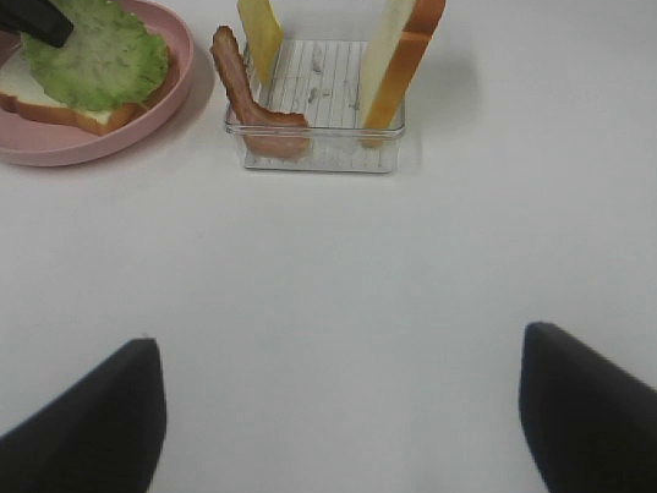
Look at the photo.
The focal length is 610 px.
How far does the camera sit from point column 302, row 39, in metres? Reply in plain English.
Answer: Looking through the camera, point column 302, row 39 is about 0.57 metres away.
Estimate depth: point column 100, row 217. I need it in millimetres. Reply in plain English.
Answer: Along the camera's viewing axis, point column 100, row 217 is 449 millimetres out.
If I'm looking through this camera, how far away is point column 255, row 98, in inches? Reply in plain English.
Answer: Seen from the camera, point column 255, row 98 lies at a depth of 20 inches.
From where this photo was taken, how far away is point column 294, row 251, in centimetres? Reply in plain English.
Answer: The range from the camera to point column 294, row 251 is 42 centimetres.
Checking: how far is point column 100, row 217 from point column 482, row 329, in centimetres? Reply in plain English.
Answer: Taking depth into account, point column 100, row 217 and point column 482, row 329 are 28 centimetres apart.
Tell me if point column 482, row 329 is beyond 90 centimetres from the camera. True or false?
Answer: False.
